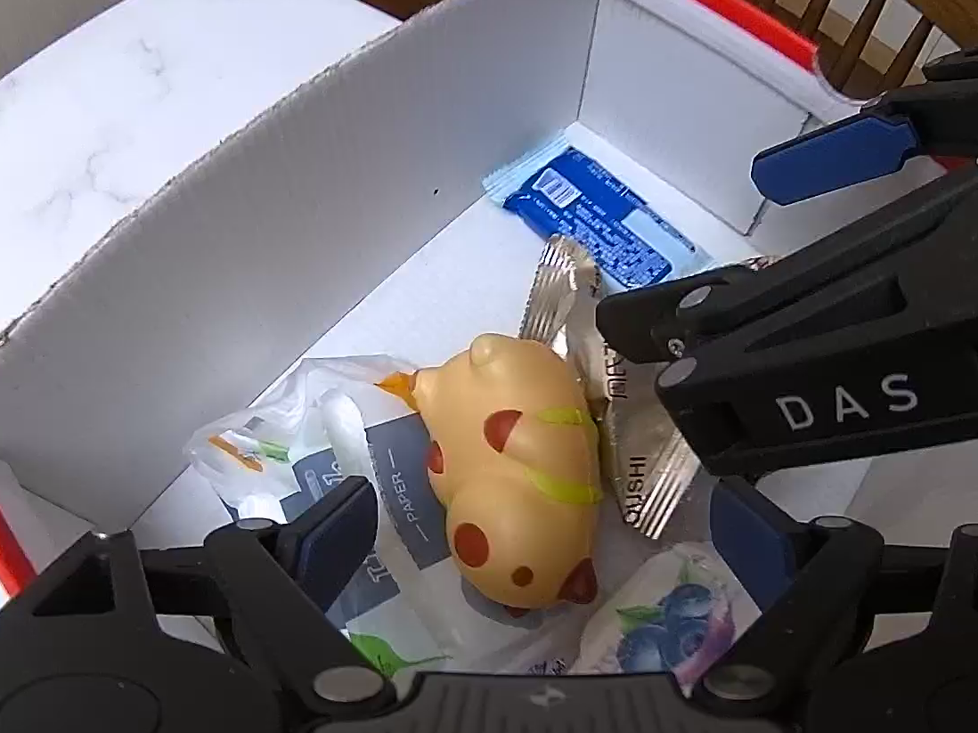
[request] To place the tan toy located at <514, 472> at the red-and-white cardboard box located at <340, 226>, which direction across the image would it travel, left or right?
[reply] Left
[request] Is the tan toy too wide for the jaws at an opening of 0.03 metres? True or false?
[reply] True
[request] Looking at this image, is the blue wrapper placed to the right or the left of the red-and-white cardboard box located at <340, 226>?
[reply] Right
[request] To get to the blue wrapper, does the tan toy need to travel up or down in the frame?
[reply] Up
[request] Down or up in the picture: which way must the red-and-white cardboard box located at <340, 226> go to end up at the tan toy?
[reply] Down
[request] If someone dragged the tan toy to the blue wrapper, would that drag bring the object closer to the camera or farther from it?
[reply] Farther
